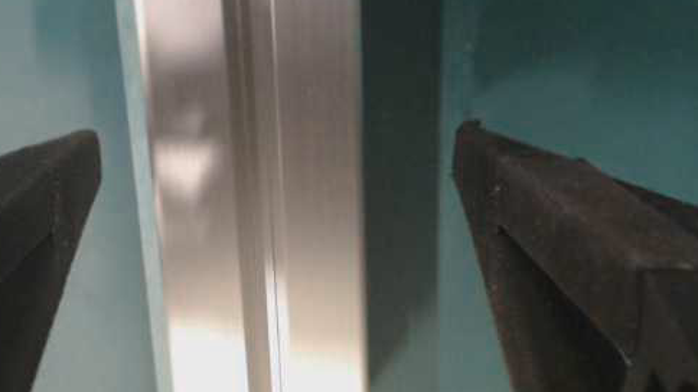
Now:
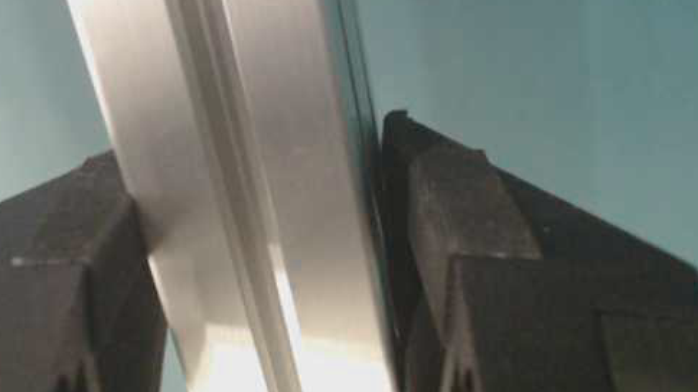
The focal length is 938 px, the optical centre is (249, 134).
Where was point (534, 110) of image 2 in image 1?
out of view
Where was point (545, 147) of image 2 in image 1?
out of view
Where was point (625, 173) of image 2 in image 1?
out of view
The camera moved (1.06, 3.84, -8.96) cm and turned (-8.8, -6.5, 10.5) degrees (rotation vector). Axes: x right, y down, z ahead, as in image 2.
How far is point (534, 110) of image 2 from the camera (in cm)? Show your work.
In image 1: out of view, so can't triangulate
Depth ≈ 27.7 cm
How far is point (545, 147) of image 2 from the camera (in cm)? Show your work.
In image 1: out of view, so can't triangulate
Depth ≈ 28.0 cm
